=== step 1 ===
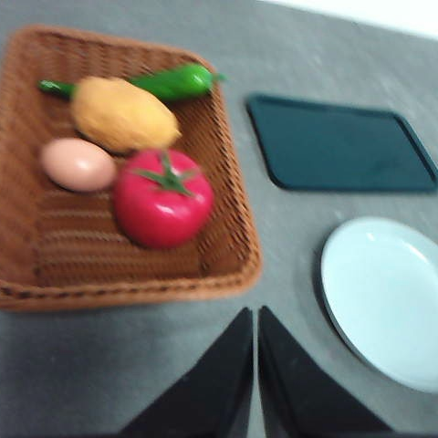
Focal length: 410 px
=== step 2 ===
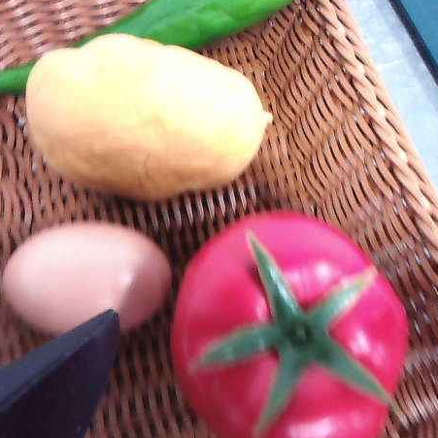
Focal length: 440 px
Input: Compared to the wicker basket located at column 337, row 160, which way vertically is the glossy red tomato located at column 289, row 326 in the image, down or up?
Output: Down.
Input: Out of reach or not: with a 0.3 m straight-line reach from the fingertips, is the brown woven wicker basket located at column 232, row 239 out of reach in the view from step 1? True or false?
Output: False.
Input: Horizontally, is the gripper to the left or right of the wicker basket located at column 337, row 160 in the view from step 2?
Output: Left.
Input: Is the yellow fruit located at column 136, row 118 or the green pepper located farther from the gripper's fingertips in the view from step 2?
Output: The green pepper.
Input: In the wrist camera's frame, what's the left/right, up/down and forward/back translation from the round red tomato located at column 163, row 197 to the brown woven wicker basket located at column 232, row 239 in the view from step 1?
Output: Right 0.050 m / down 0.033 m / forward 0.036 m.
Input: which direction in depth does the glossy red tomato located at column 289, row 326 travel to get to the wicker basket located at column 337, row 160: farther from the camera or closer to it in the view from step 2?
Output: Farther.
